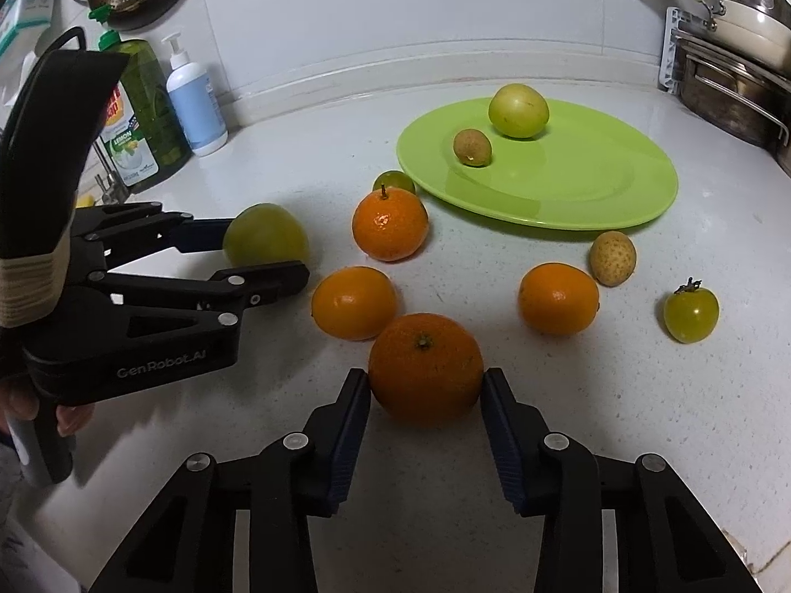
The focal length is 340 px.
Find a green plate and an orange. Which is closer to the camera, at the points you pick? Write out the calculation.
Green plate: pixel (592, 173), depth ≈ 22.0 cm
Orange: pixel (424, 362), depth ≈ 10.3 cm
Compare the depths: 10.3 < 22.0
Answer: orange
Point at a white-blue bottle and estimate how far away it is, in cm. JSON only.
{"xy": [188, 86], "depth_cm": 29.1}
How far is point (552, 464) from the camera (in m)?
0.068
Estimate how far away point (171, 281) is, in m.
0.102
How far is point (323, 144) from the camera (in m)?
0.311
